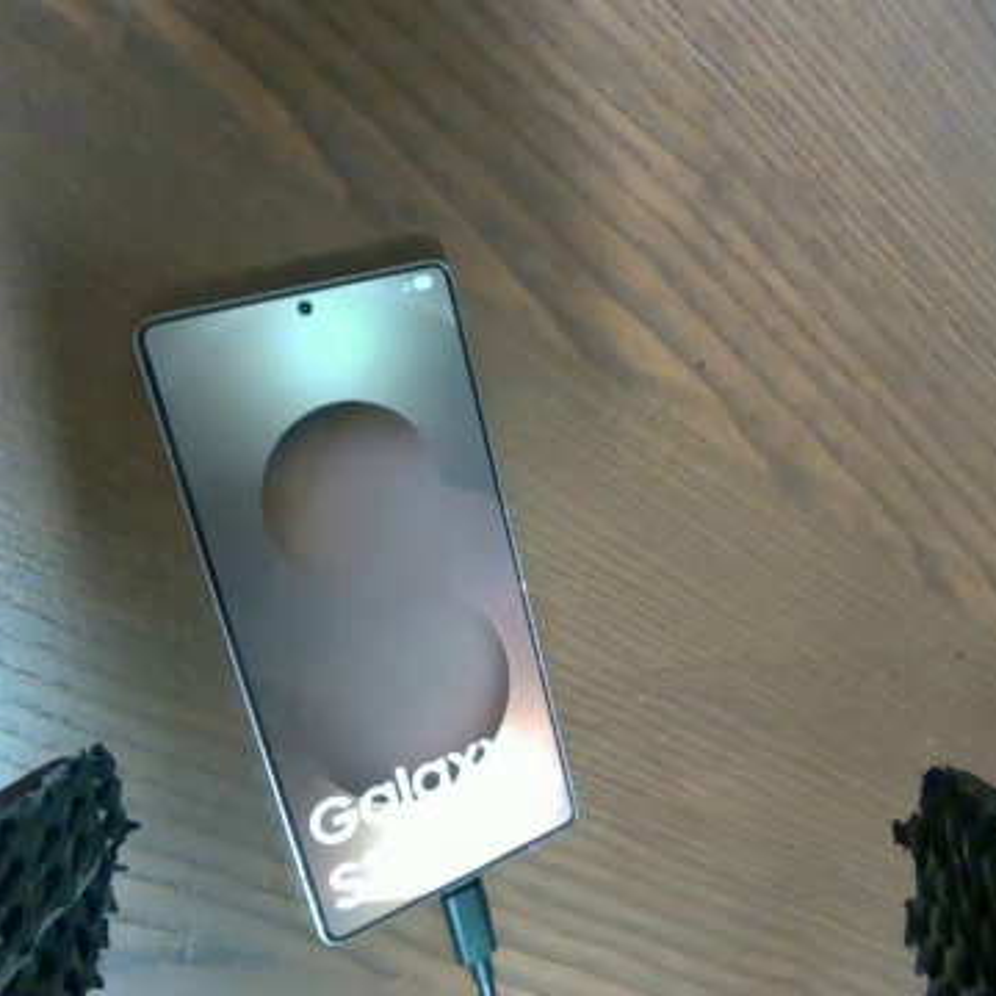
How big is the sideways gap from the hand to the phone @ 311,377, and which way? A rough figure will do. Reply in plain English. The sideways correction needed to align the end effector with the phone @ 311,377 is 53 mm left.
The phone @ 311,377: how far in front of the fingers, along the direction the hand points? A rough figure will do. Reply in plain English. The approach-axis offset between the TCP and the phone @ 311,377 is 133 mm.
